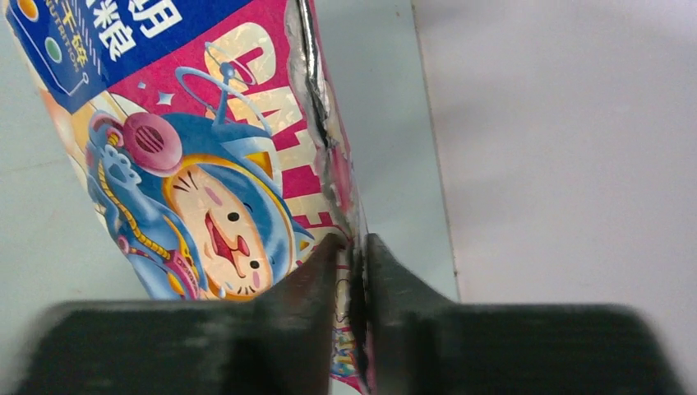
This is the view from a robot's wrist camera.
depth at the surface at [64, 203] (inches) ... 11.4
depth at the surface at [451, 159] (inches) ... 25.3
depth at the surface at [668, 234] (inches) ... 17.7
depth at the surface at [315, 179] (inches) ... 6.2
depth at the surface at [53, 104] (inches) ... 8.1
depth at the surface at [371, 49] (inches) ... 20.5
